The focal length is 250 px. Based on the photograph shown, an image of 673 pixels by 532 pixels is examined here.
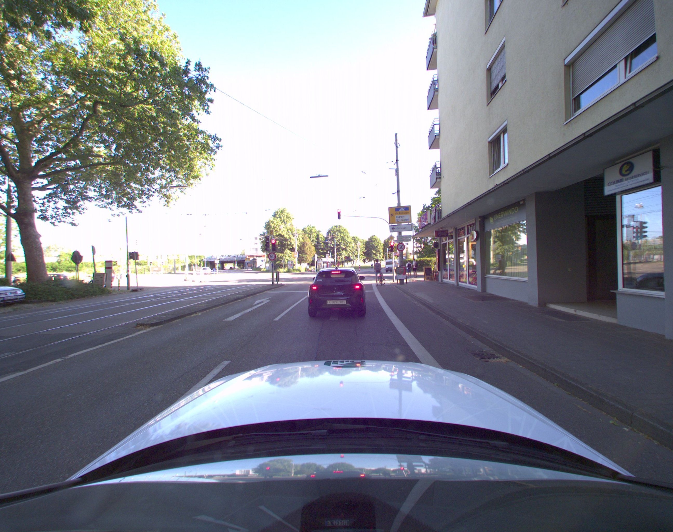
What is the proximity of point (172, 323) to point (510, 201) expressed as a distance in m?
10.7

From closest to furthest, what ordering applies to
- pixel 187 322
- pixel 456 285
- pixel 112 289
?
pixel 187 322
pixel 456 285
pixel 112 289

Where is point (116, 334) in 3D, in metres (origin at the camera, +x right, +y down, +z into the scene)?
(-5.02, 1.54, 5.63)

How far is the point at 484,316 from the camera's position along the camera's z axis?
6.30 metres

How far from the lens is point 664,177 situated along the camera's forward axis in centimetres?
397

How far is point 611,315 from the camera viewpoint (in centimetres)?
522

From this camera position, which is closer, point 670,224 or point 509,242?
point 670,224

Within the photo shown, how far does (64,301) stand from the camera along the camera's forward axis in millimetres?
13300

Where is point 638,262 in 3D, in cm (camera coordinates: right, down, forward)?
(536, -4, 455)

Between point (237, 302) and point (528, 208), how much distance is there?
10.6m

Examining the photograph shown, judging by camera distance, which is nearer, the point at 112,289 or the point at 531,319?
the point at 531,319

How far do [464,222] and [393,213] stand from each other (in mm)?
6035

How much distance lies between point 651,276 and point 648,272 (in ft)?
0.41

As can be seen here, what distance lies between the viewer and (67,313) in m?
8.91

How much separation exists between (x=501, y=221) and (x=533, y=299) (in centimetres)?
310

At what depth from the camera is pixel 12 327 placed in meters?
6.70

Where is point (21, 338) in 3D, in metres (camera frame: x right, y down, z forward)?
(-7.08, 1.62, 5.58)

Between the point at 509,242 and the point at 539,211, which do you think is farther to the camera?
the point at 509,242

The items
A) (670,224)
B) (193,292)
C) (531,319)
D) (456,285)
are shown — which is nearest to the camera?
(670,224)

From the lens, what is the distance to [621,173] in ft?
15.2

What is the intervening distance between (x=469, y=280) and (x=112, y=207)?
1038 inches

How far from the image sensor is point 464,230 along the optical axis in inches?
499

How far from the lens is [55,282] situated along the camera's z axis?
47.5 ft
